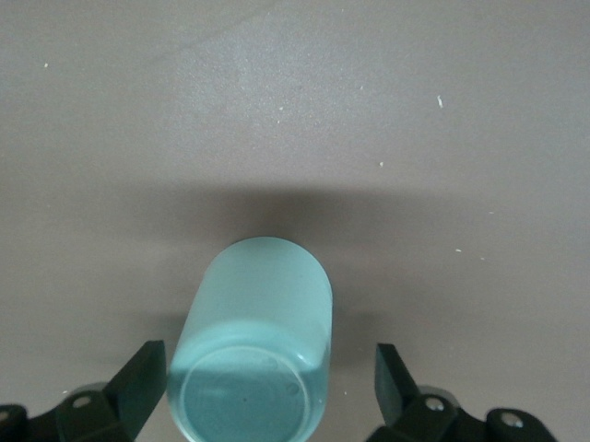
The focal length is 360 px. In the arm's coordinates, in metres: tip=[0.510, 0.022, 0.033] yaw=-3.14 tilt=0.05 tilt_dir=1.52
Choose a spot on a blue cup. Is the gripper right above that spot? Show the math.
Blue cup: at (249, 377)
Going straight down, the gripper lands at: (273, 352)
Offset right in the picture ≈ -0.005 m
Offset up in the picture ≈ 0.016 m, after correcting for the viewing angle (in raw pixels, the point is below the landing spot)
Picture right, in the arm's axes = (cos(yaw), sin(yaw)) = (cos(-3.14), sin(-3.14)) = (-1.000, -0.002)
Picture up, in the arm's axes = (-sin(yaw), cos(yaw)) = (0.002, -1.000)
Move = offset right × picture right + offset up × picture up = -0.005 × (-1.000, -0.002) + 0.016 × (0.002, -1.000) = (0.005, -0.016) m
Target = tip + move = (0.510, 0.022) + (0.005, -0.016) = (0.515, 0.006) m
Length of the move = √(0.005² + (-0.016)²) = 0.017 m
Lined up (within 0.02 m)? 0.017 < 0.02, so yes
